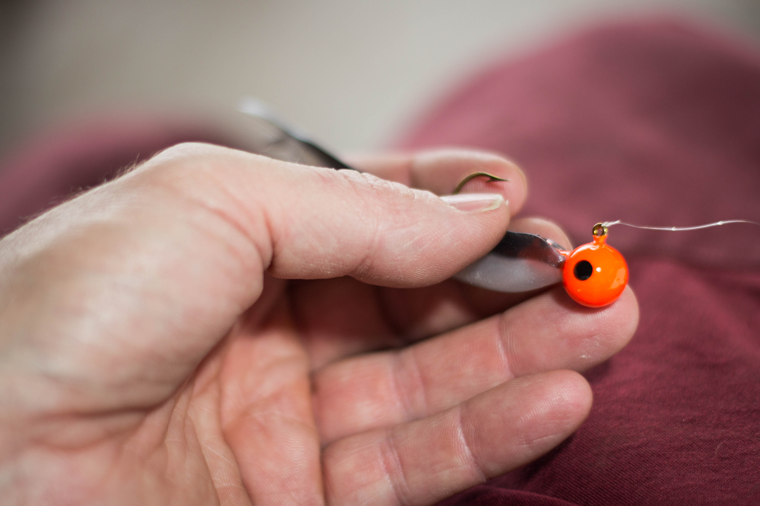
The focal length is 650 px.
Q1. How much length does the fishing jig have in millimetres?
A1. 86 millimeters.

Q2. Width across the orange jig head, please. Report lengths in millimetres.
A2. 13 millimeters.

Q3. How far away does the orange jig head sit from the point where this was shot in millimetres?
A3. 129 millimeters.

